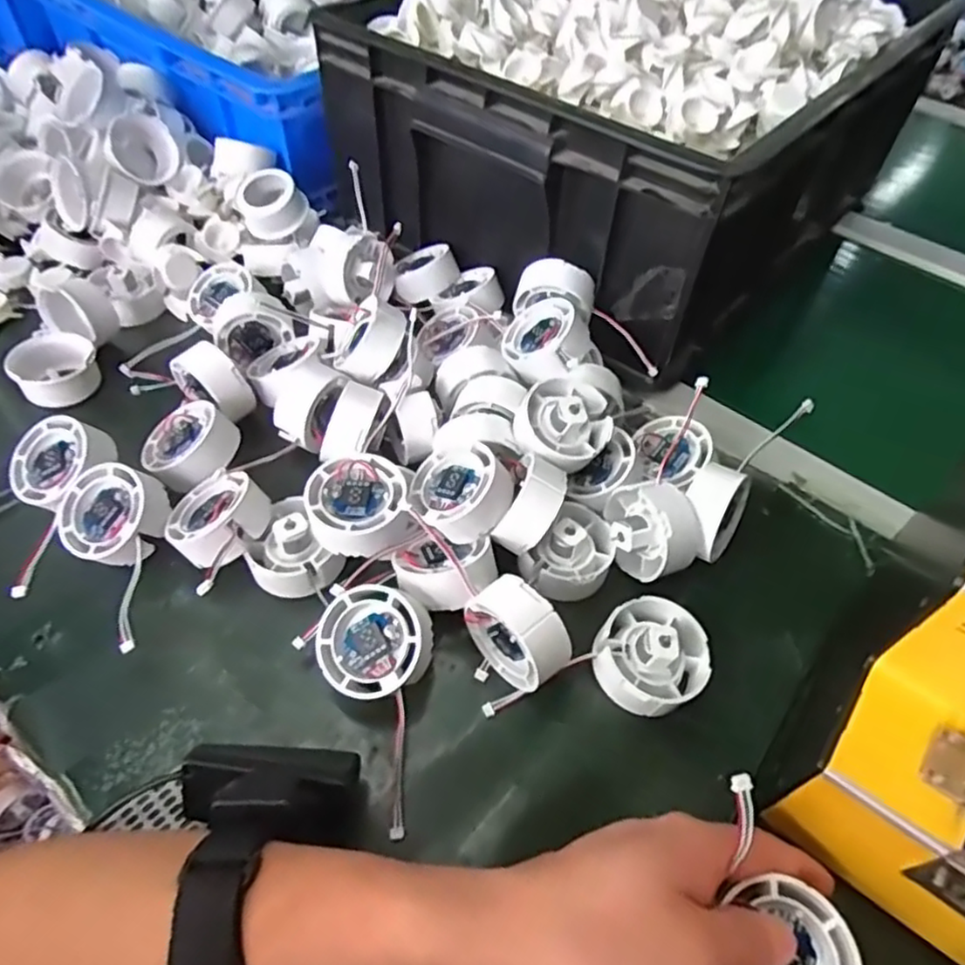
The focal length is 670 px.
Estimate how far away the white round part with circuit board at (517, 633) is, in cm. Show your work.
Opposite edges: (483, 589), (552, 676)
Physical span ≈ 5.6 cm
Apparent span = √((552 - 483)² + (676 - 589)²) = 111 px
Distance from the camera = focal length × physical span / apparent span = 670 × 5.6 / 111 = 33.8 cm
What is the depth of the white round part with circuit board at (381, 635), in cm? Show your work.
Opposite edges: (315, 642), (433, 642)
Physical span ≈ 6.0 cm
Apparent span = 433 - 315 = 118 px
Distance from the camera = focal length × physical span / apparent span = 670 × 6.0 / 118 = 34.1 cm
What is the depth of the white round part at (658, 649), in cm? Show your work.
Opposite edges: (651, 596), (651, 717)
Physical span ≈ 6.2 cm
Apparent span = 717 - 596 = 121 px
Distance from the camera = focal length × physical span / apparent span = 670 × 6.2 / 121 = 34.3 cm
